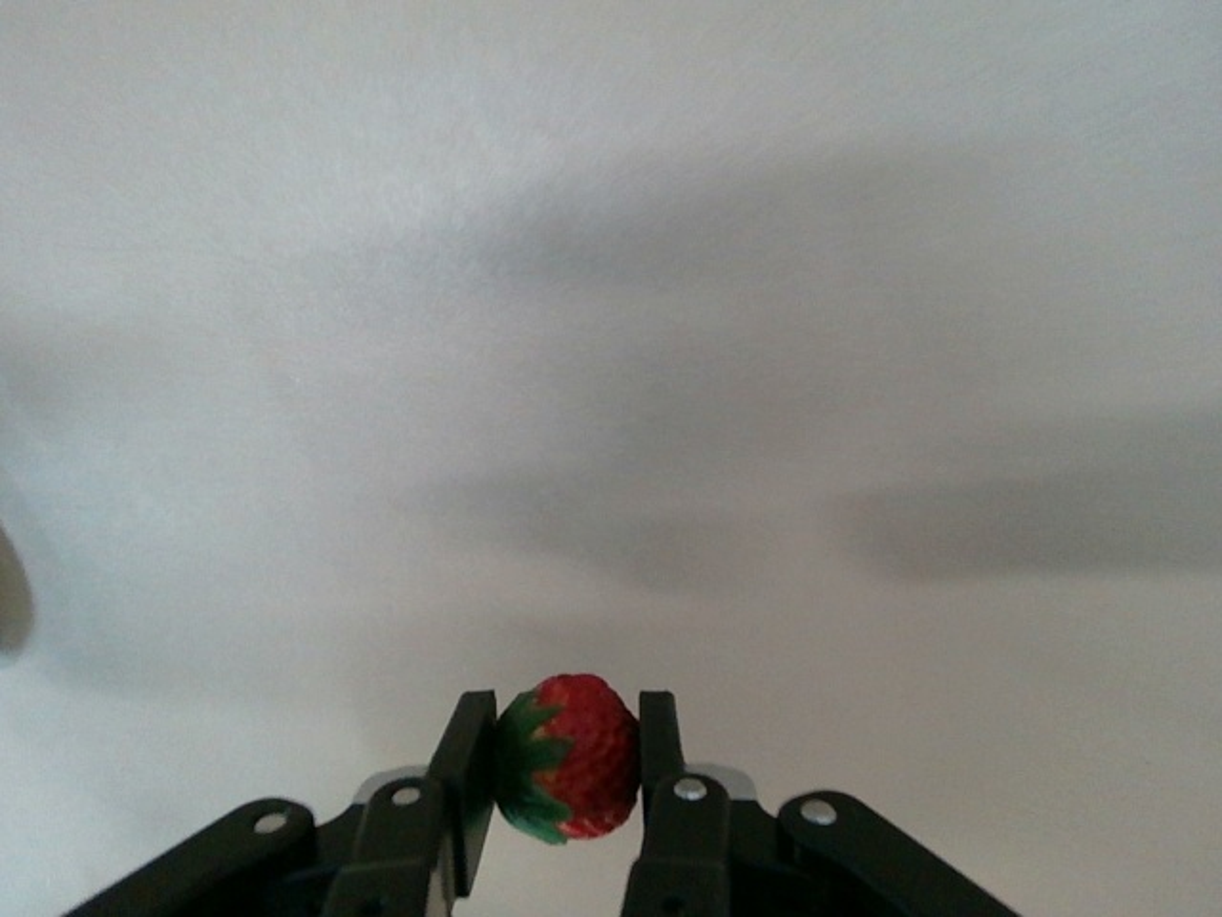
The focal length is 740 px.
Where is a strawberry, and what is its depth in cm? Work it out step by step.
Position in the image: (566, 734)
Endpoints: (568, 675), (568, 837)
Size in the image = 837 - 675 = 162 px
True size ≈ 3.0 cm
Distance from the camera = focal length * true size / size in the image = 740 * 3.0 / 162 = 13.7 cm
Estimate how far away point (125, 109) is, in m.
0.267
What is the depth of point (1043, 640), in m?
0.227
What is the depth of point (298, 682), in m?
0.367
